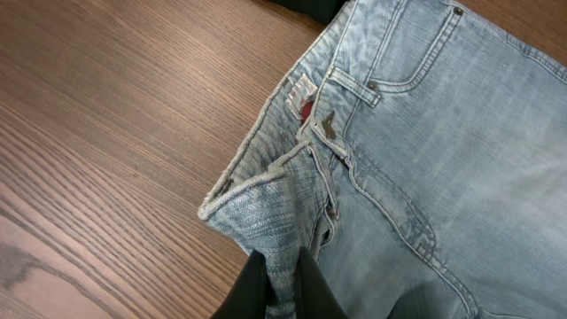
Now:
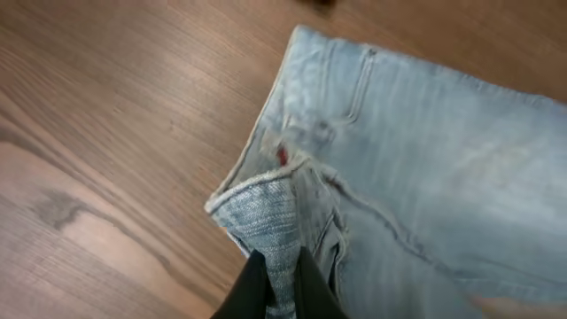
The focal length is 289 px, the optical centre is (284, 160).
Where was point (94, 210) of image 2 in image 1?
[48, 268]
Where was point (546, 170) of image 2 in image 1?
out of view
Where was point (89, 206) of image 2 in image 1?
[43, 263]
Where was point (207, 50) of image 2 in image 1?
[178, 82]
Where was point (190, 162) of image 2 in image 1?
[158, 214]
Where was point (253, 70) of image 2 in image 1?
[232, 105]
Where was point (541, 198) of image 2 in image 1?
out of view
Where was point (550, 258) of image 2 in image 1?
out of view
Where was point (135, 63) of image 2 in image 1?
[95, 98]
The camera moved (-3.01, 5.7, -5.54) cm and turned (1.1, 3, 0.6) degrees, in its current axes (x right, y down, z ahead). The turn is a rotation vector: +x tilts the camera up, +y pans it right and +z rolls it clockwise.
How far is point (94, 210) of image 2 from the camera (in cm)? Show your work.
In image 1: (48, 268)
Lens distortion: small
With the camera's turn undone = (48, 268) rotated by (-1.1, -3, -0.6) degrees = (21, 282)
Parallax in x = 21 - 94 = -73 px
Pixels from centre = 21 - 284 = -263 px
Depth = (focal length · move right - pixels from centre · move ahead) / parallax = (289 · (-3.01) - (-263) · (-5.54)) / (-73) = (-869.89 - 1457.02) / (-73) = -2326.91 / (-73) = 31.9 cm
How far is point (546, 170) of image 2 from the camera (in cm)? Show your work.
In image 1: out of view, so can't triangulate
Depth ≈ 34.4 cm
